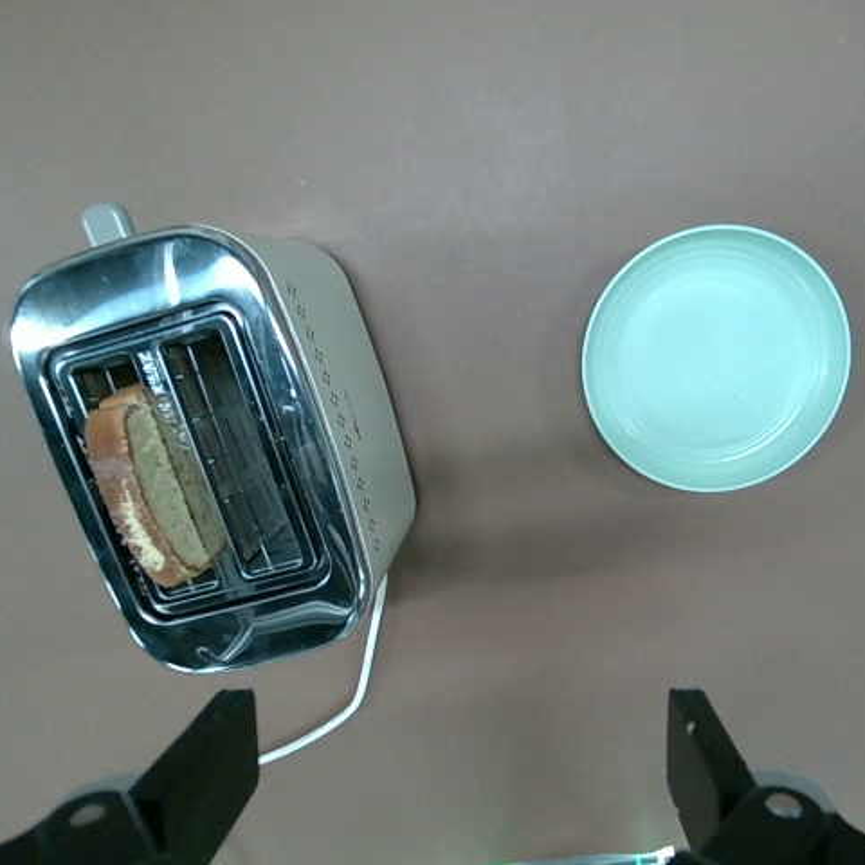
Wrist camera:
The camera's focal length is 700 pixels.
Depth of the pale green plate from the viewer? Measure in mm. About 538 mm.
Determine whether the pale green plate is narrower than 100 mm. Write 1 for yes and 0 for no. 0
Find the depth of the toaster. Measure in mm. It's about 423 mm away.
